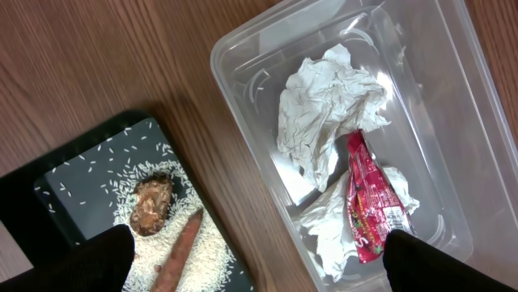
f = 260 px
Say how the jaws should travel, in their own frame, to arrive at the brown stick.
Move 4 inches left, 7 inches down and 5 inches forward.
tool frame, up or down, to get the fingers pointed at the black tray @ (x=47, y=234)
To aim directly at the black tray @ (x=47, y=234), the end effector must shift, in its own frame, down.
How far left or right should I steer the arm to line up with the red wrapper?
Approximately 5 inches right.
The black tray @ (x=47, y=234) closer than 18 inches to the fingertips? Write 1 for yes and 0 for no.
1
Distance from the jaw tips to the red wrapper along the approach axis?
6 inches forward.
